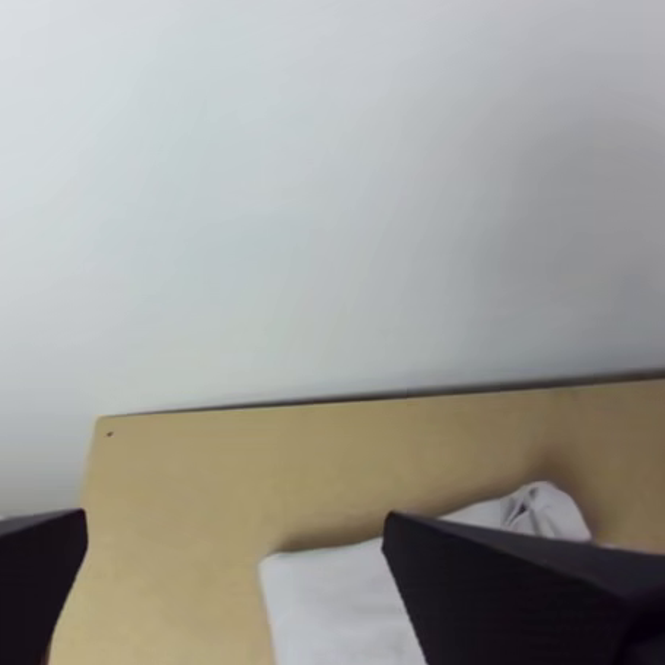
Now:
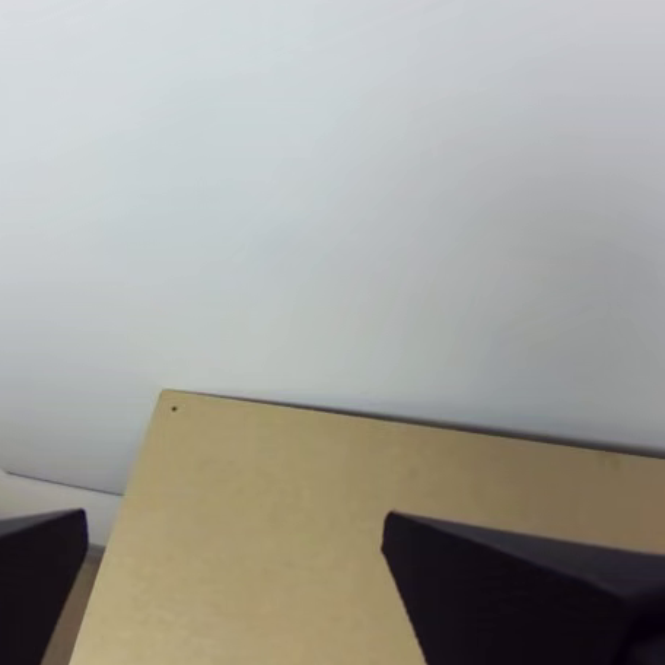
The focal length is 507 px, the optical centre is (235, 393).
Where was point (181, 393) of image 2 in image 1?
[116, 417]
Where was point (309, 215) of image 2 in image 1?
[157, 230]
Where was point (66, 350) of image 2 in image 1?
[5, 399]
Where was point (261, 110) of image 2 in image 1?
[75, 149]
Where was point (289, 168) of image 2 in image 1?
[121, 193]
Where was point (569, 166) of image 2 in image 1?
[405, 105]
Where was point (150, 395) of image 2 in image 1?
[91, 425]
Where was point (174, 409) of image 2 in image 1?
[110, 434]
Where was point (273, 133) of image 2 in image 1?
[94, 166]
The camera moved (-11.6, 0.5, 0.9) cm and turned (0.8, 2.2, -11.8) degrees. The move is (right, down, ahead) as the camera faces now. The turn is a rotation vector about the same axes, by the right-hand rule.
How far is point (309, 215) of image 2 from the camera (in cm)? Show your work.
Match in image 1: (157, 230)
Lens distortion: too large to triangulate
Depth ≈ 40.5 cm
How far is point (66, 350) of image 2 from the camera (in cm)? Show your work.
Match in image 1: (5, 399)
Lens distortion: too large to triangulate
Depth ≈ 60.8 cm
